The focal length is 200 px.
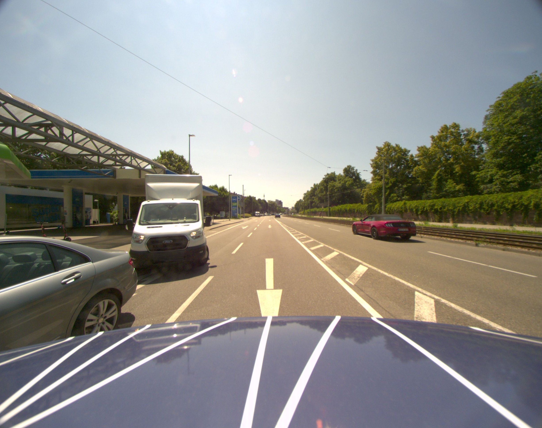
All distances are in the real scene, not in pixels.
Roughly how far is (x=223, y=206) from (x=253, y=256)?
2345 inches

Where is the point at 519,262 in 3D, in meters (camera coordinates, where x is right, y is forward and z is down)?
(7.89, 6.45, 1.54)

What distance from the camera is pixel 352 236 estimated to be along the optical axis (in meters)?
13.4

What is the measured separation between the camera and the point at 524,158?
62.4ft

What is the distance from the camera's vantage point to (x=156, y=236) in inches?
207

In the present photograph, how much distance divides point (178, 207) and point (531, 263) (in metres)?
11.3

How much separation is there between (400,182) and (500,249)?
31647 mm

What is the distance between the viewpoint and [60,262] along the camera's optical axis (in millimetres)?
2218

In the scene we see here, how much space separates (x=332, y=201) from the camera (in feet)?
246

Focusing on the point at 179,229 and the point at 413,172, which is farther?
the point at 413,172

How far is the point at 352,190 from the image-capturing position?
214 ft

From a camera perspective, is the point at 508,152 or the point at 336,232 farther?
the point at 508,152

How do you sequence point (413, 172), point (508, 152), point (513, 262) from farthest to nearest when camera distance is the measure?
point (413, 172) > point (508, 152) > point (513, 262)

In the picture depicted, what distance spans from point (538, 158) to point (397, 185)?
19202 mm

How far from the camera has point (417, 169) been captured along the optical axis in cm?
3335

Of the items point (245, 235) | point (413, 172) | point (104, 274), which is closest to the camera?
point (104, 274)

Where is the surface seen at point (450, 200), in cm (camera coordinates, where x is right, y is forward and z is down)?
(2082, 2354, -157)

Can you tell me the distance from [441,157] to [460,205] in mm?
14346

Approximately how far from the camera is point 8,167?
7.02 meters

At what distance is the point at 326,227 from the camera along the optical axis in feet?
74.3

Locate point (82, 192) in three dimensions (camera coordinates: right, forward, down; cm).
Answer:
(-2182, 2324, -247)

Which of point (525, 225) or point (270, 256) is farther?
point (525, 225)

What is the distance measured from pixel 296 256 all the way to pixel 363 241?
548cm
